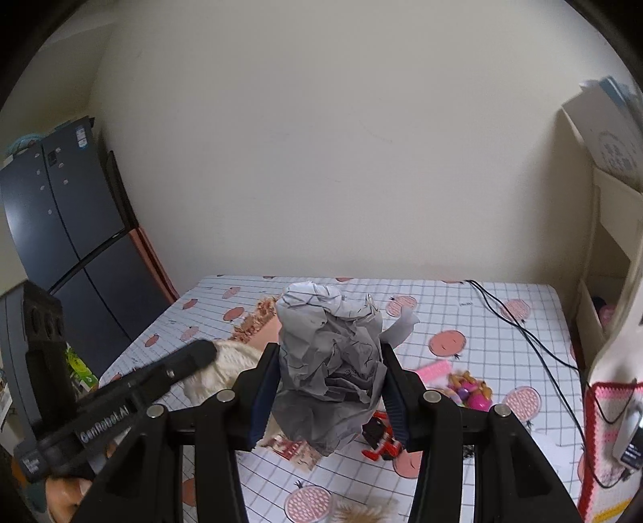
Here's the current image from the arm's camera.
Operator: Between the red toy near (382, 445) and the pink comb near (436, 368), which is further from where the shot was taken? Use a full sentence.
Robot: Seen from the camera, of the pink comb near (436, 368) and the red toy near (382, 445) the further one is the pink comb.
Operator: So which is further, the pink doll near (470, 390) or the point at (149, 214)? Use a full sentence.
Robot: Of the pink doll near (470, 390) and the point at (149, 214), the one with the larger depth is the point at (149, 214).
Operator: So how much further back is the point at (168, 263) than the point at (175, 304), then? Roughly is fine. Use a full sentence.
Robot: Behind the point at (175, 304), at a greater camera distance, sits the point at (168, 263), by 55 cm.
